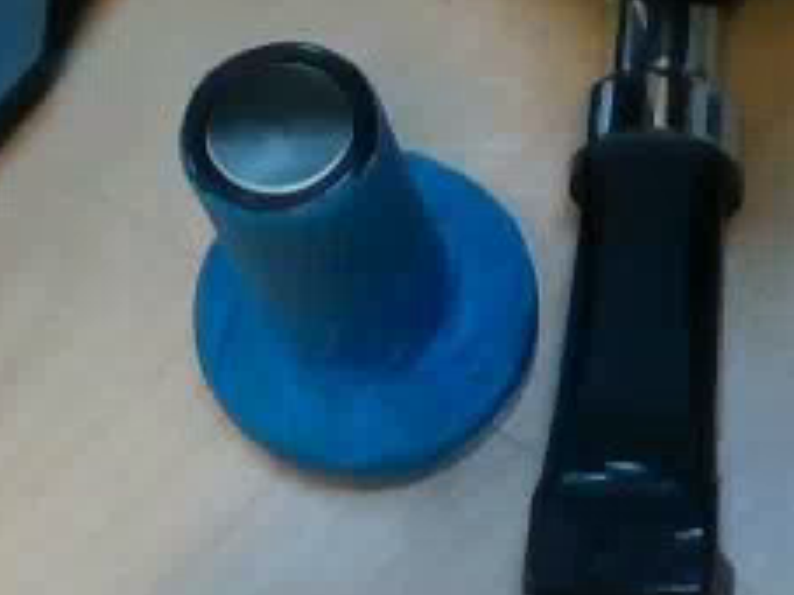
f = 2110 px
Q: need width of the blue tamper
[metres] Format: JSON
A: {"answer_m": 0.047}
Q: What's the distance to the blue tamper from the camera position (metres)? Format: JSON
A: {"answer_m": 0.276}
